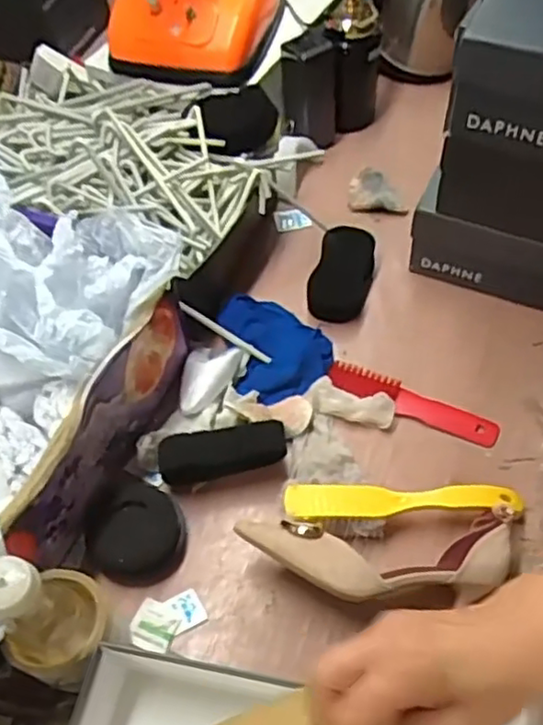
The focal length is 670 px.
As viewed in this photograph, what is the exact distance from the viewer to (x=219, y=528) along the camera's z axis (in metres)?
0.654

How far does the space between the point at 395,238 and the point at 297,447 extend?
32.6 cm

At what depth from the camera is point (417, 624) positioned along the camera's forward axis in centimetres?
30.0

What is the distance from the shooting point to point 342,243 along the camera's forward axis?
32.88 inches

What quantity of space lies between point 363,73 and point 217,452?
1.857ft

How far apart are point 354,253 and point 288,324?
130mm

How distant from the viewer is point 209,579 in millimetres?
621

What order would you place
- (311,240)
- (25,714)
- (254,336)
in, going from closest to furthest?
(25,714)
(254,336)
(311,240)

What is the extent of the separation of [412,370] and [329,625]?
0.305m

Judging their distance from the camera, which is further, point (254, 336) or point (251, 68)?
point (251, 68)

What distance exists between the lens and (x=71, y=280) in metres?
0.654

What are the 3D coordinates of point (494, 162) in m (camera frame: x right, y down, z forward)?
(0.216, -0.185, 0.683)

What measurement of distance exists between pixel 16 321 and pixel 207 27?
454 mm

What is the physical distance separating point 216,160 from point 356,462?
383 mm

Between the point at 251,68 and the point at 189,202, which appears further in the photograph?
the point at 251,68

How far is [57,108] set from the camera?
87.0 cm

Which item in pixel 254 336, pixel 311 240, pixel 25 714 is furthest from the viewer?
pixel 311 240

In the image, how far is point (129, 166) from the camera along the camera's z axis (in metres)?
0.780

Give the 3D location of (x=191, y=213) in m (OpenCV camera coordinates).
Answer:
(-0.085, -0.153, 0.775)

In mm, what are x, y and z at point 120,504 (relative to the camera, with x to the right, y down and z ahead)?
(-144, 140, 635)

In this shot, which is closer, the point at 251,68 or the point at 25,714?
the point at 25,714

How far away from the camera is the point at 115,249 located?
0.677m

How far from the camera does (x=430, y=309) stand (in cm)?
80.6
